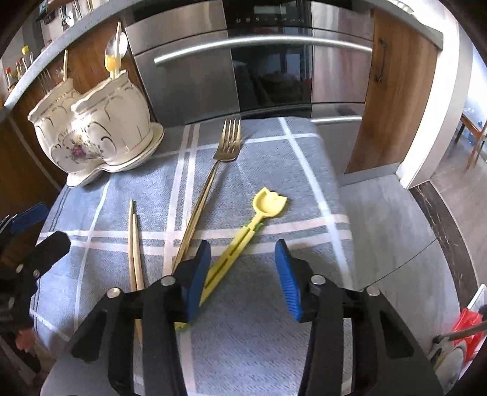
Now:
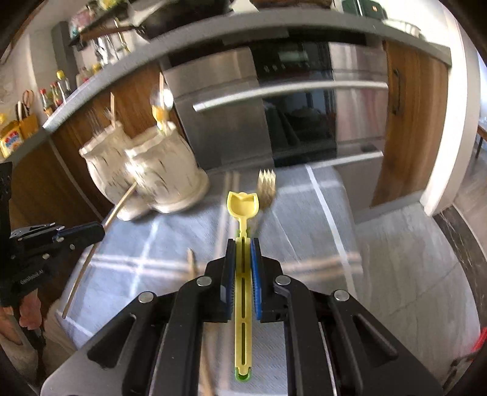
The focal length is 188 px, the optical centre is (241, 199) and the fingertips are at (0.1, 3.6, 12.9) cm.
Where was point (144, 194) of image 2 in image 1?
[91, 154]
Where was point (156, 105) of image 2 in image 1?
[110, 54]
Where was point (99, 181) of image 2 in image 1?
[46, 146]
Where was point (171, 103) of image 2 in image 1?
[125, 50]
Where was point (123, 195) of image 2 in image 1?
[70, 159]
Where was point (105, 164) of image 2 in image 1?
[51, 126]
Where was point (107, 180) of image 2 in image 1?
[53, 143]
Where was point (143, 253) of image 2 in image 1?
[92, 223]
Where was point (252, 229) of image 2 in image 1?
[213, 185]
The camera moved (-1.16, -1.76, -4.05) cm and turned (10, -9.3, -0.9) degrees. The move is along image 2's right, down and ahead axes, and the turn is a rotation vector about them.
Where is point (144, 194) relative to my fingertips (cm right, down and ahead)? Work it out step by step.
Match in image 1: (91, 154)
Lens distortion: too large to triangulate
Estimated depth ≈ 24.5 cm
Right of the camera ≈ -13.9 cm
Down from the camera ≈ -0.7 cm
Offset = (right, down, depth) - fingertips = (-13.9, -0.7, 24.5) - (0.1, 3.6, 12.9) = (-14.0, -4.3, 11.6) cm
Between the fingers? no
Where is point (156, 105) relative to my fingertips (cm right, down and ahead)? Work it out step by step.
Match in image 1: (110, 54)
Lens distortion: too large to triangulate
Estimated depth ≈ 23.3 cm
Right of the camera ≈ -12.6 cm
Down from the camera ≈ -14.0 cm
Offset = (right, down, depth) - fingertips = (-12.6, -14.0, 23.3) - (0.1, 3.6, 12.9) = (-12.7, -17.6, 10.4) cm
Between the fingers? no
